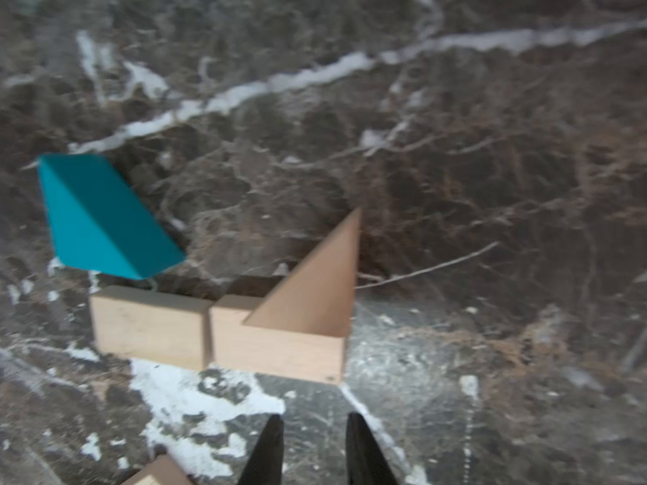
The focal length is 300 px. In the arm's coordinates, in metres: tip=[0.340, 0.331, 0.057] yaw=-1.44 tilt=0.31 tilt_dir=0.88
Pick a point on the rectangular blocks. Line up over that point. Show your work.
Rectangular blocks: at (150, 331)
Spot straight below the gripper: (330, 371)
Error right in the picture ≈ -0.087 m
Error up in the picture ≈ 0.007 m
Picture right, in the arm's axes = (cos(yaw), sin(yaw)) = (cos(-1.44), sin(-1.44)) = (0.130, -0.991)
Picture up, in the arm's axes = (-sin(yaw), cos(yaw)) = (0.991, 0.130)
Move = error right × picture right + error up × picture up = -0.087 × (0.130, -0.991) + 0.007 × (0.991, 0.130) = (-0.004, 0.087) m
Goal = tip + move = (0.340, 0.331) + (-0.004, 0.087) = (0.336, 0.418) m
Distance to move = √((-0.004)² + 0.087²) = 0.087 m
Lined up before the move (within 0.02 m)? 0.087 ≥ 0.02, so no
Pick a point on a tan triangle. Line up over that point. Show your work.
Tan triangle: at (313, 281)
Spot straight below the gripper: (330, 371)
Error right in the picture ≈ -0.004 m
Error up in the picture ≈ 0.042 m
Picture right, in the arm's axes = (cos(yaw), sin(yaw)) = (cos(-1.44), sin(-1.44)) = (0.130, -0.991)
Picture up, in the arm's axes = (-sin(yaw), cos(yaw)) = (0.991, 0.130)
Move = error right × picture right + error up × picture up = -0.004 × (0.130, -0.991) + 0.042 × (0.991, 0.130) = (0.041, 0.009) m
Goal = tip + move = (0.340, 0.331) + (0.041, 0.009) = (0.381, 0.340) m
Distance to move = √(0.041² + 0.009²) = 0.042 m
Lined up before the move (within 0.02 m)? 0.042 ≥ 0.02, so no
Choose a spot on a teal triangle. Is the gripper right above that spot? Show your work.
Teal triangle: at (100, 217)
Spot straight below the gripper: (330, 371)
Error right in the picture ≈ -0.090 m
Error up in the picture ≈ 0.060 m
Picture right, in the arm's axes = (cos(yaw), sin(yaw)) = (cos(-1.44), sin(-1.44)) = (0.130, -0.991)
Picture up, in the arm's axes = (-sin(yaw), cos(yaw)) = (0.991, 0.130)
Move = error right × picture right + error up × picture up = -0.090 × (0.130, -0.991) + 0.060 × (0.991, 0.130) = (0.048, 0.097) m
Goal = tip + move = (0.340, 0.331) + (0.048, 0.097) = (0.388, 0.428) m
Distance to move = √(0.048² + 0.097²) = 0.108 m
Lined up (within 0.02 m)? 0.108 ≥ 0.02, so no
